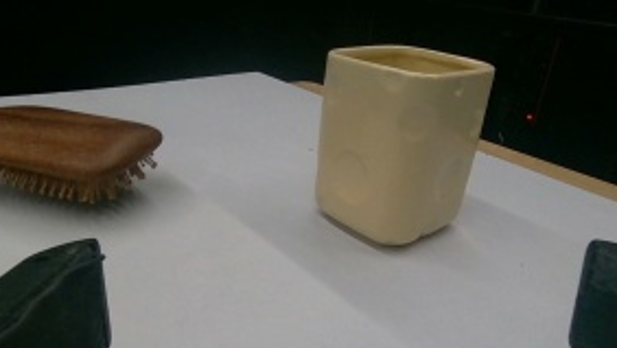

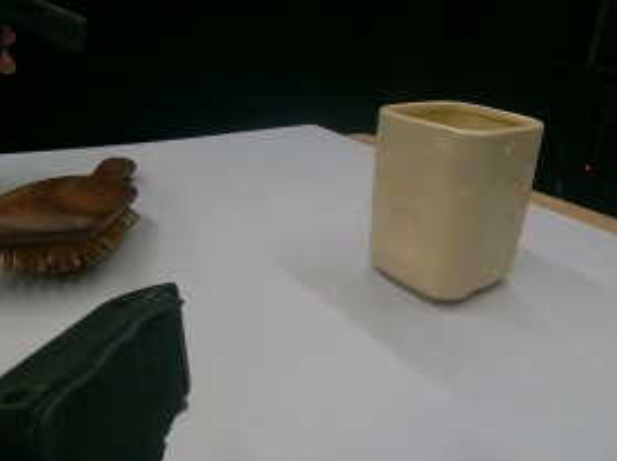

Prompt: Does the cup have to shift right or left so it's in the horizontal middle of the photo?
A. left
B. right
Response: A

